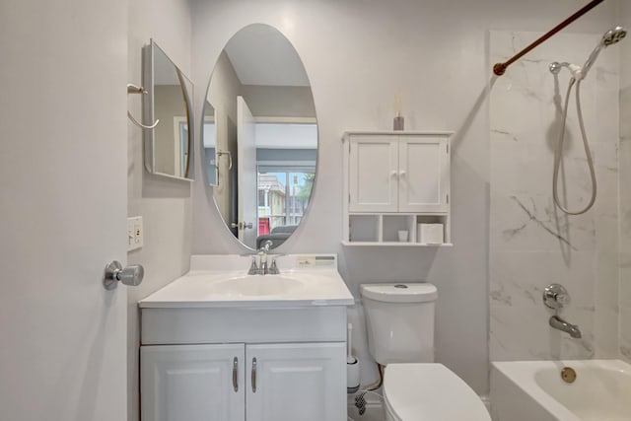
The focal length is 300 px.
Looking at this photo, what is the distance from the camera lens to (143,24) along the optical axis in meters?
1.15

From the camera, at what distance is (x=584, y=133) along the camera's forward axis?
1.55 m

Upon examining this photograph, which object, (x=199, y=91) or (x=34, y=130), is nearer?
(x=34, y=130)

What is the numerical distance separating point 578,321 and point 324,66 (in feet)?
6.53

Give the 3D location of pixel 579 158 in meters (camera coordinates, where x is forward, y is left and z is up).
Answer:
(1.67, -1.46, 0.29)

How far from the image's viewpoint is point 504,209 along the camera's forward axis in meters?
1.67

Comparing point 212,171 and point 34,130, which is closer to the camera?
point 34,130

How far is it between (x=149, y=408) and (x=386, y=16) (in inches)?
84.3

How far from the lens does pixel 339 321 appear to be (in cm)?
116

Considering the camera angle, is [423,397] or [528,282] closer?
[423,397]

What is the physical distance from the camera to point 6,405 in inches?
18.0

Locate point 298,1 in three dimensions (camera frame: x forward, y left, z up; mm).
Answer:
(1619, 93, 1128)

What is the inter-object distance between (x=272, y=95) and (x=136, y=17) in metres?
0.69

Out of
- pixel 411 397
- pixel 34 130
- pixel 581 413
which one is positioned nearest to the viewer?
pixel 34 130

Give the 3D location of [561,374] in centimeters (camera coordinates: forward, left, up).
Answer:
(157, -128, -85)

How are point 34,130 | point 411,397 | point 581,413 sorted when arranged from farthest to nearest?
1. point 581,413
2. point 411,397
3. point 34,130

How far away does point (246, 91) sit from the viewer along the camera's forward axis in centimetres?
163

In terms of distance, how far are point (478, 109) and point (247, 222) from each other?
4.69 feet

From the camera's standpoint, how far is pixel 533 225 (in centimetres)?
167

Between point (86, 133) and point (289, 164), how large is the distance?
1072mm

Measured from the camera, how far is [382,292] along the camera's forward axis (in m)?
1.48

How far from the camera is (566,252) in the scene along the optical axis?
1671mm

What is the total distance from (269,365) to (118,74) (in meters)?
1.05
